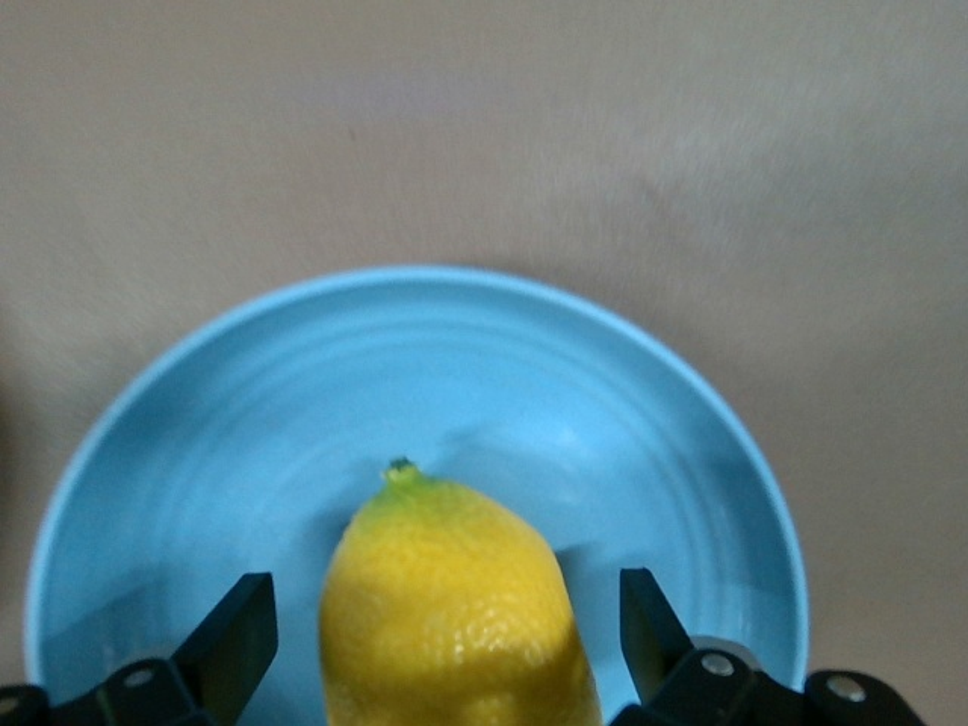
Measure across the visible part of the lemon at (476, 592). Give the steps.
True span ≈ 5.8 cm
Edge pixels: (322, 592), (567, 592)
Apparent span = 567 - 322 = 245 px
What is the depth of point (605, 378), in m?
0.160
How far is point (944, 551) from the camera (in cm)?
18.0
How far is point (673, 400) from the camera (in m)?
0.159
